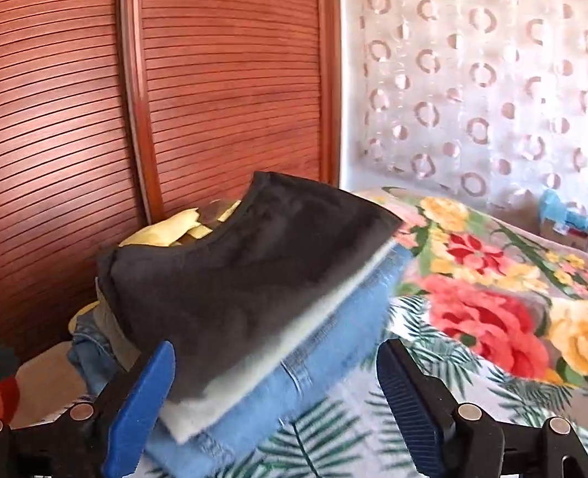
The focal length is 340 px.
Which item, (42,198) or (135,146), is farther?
(135,146)

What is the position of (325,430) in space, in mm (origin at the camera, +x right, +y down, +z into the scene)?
(30, 168, 275)

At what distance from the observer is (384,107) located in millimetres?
1935

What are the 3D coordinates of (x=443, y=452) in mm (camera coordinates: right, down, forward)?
(37, 51, 68)

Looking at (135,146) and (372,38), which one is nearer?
(135,146)

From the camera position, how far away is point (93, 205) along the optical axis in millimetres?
663

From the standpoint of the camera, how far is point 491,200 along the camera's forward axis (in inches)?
66.30

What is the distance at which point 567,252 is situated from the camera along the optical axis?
0.990m

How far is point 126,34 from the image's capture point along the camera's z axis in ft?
1.924

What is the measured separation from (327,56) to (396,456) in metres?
1.180

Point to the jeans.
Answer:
(332,347)

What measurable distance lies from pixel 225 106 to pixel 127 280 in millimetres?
705

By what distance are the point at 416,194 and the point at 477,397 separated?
1.102 meters

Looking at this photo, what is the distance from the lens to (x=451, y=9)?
55.10 inches

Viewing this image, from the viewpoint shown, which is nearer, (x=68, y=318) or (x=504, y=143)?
(x=68, y=318)

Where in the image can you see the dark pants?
(234,281)

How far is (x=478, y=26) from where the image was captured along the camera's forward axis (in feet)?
4.431

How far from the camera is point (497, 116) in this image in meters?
1.499

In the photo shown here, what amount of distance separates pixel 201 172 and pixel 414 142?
1435 millimetres
